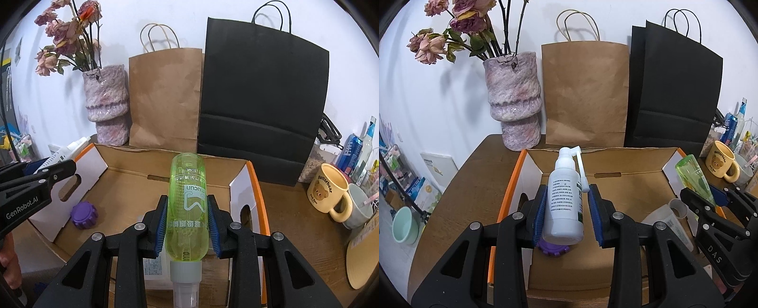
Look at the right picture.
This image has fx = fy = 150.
Which of the white spray bottle located at (565, 204) or the open cardboard box located at (627, 163) is the shorter distance from the camera? -> Going with the white spray bottle.
What depth does the camera see the white tube located at (670, 220) at? -> About 5.2 inches from the camera.
How long would a straight line from the black paper bag located at (675, 93) to the white spray bottle located at (565, 204) be? -> I get 12.5 inches.
